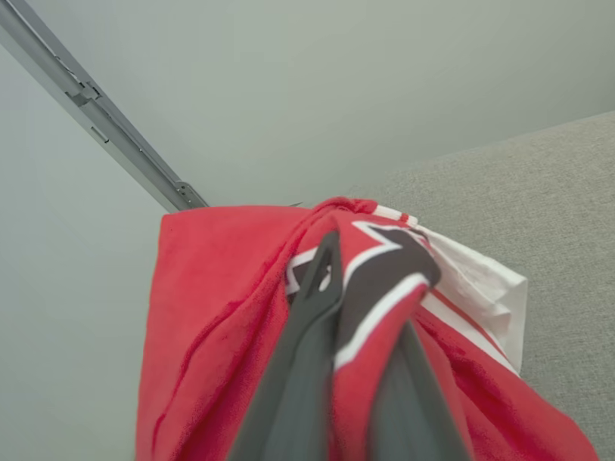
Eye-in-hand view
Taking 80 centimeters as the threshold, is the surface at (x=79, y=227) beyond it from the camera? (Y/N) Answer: N
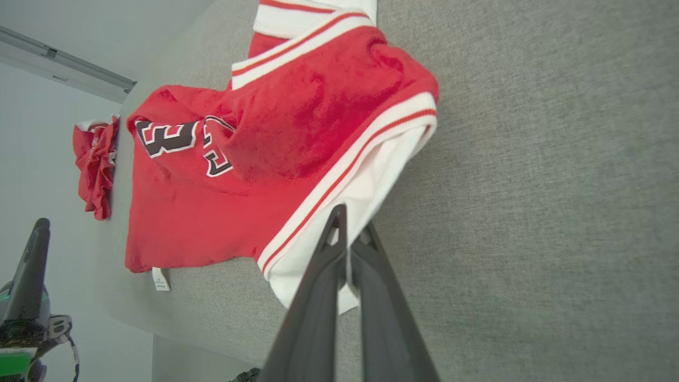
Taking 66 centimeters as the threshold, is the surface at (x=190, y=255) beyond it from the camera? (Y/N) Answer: N
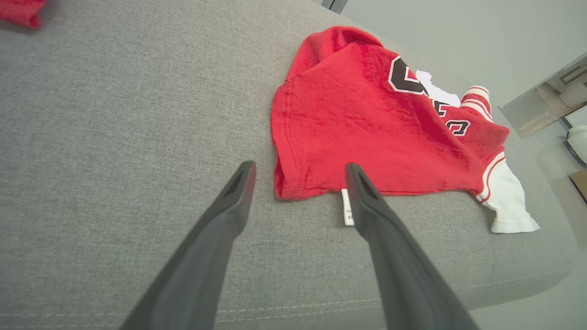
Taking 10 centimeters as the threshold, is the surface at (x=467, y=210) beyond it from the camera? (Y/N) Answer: Y
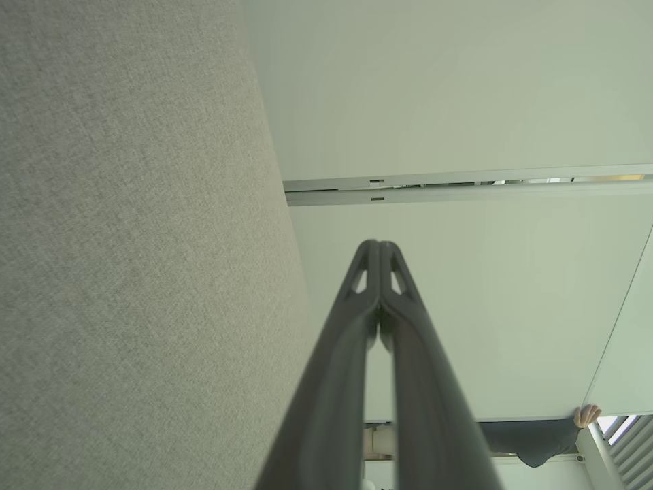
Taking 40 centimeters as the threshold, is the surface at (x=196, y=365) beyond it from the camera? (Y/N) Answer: N
